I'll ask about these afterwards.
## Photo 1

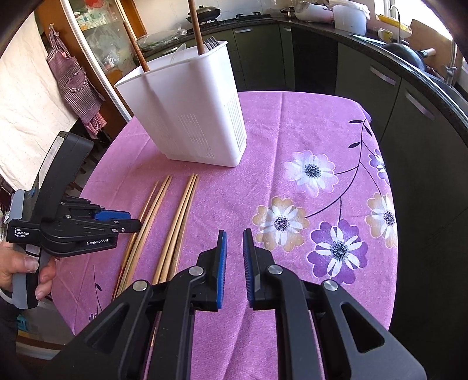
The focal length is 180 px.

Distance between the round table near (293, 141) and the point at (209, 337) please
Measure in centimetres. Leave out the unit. 28.1
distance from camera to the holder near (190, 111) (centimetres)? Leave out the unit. 17.4
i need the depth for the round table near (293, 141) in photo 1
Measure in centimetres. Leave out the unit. 25.4
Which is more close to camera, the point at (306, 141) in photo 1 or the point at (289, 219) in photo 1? point at (289, 219) in photo 1
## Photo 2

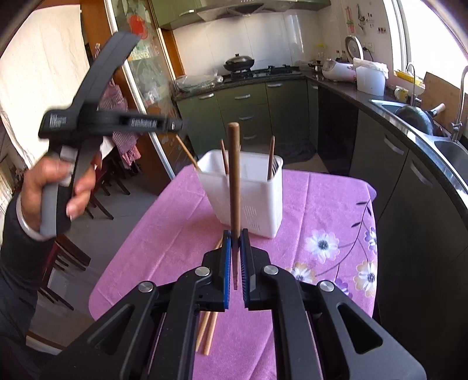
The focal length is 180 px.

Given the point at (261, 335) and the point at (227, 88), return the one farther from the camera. point at (227, 88)
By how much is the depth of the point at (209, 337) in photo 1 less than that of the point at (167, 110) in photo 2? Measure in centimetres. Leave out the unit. 130.8
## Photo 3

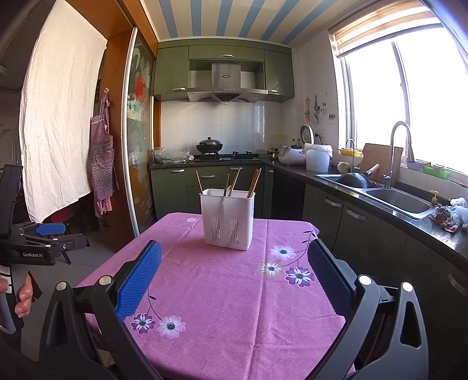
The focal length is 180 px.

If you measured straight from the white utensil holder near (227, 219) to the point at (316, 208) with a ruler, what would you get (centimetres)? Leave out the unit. 76.6
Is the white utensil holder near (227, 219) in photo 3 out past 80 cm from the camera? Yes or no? No.
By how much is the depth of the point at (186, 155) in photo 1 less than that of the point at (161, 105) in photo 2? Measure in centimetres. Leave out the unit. 110.8
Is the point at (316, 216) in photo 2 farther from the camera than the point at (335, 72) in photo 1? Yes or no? No.
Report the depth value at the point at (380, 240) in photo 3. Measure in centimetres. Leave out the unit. 51.7
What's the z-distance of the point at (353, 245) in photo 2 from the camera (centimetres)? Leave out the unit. 28.9
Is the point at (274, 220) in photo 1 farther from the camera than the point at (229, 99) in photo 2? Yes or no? No.
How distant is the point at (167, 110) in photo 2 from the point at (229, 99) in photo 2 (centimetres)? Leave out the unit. 58.6
